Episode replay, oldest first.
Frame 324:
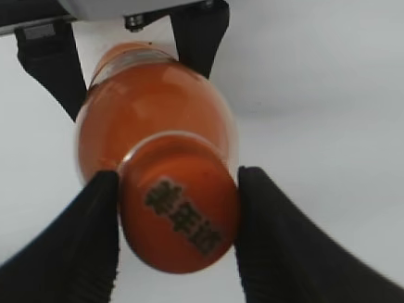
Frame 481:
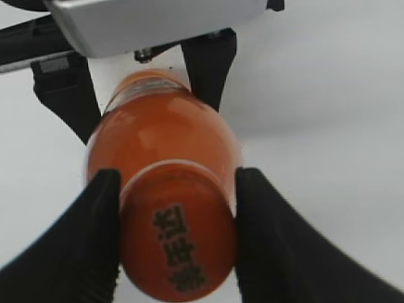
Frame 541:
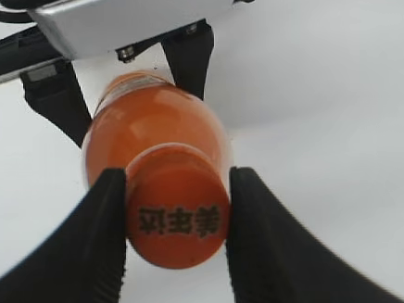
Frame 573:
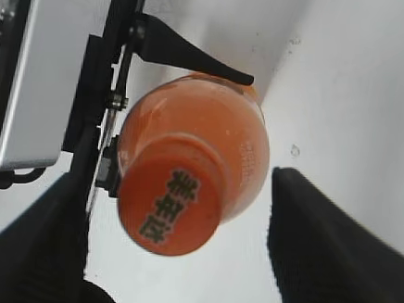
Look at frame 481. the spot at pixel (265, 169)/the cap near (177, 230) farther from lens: the spot at pixel (265, 169)
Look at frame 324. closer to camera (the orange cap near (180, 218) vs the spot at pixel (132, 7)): the orange cap near (180, 218)
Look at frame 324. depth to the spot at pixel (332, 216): 387mm
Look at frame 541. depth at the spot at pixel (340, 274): 76mm
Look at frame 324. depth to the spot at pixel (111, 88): 169mm
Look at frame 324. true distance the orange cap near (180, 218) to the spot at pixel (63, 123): 238mm
